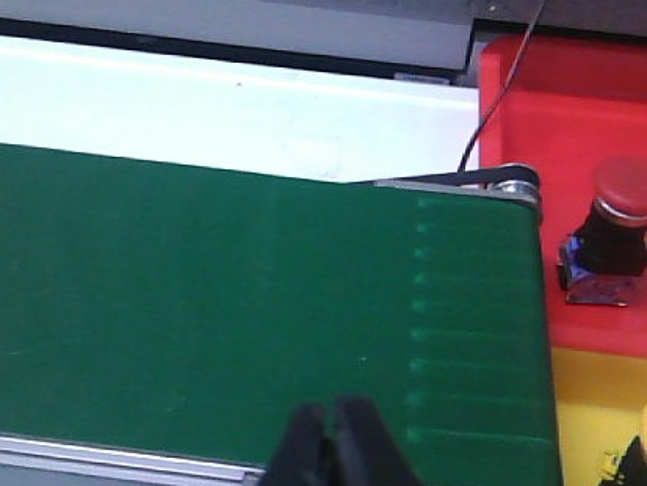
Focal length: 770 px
Query: Does the spot at pixel <61, 353> appear closer to the camera than the spot at pixel <379, 30> in this picture? True or false?
Result: true
Query: Is the green belt at pixel <143, 319> in excess of 50 cm from the lens? True or false?
Result: false
Query: Is the spot at pixel <563, 256> nearer the camera than the spot at pixel <414, 427>, or is it the reverse?
Result: the spot at pixel <414, 427>
Query: The spot at pixel <487, 21> is how far from the camera, in centimetres? Round it.
Result: 51 cm
Query: What is the depth value of the spot at pixel <591, 129>, in centimetres? Round it.
Result: 51 cm
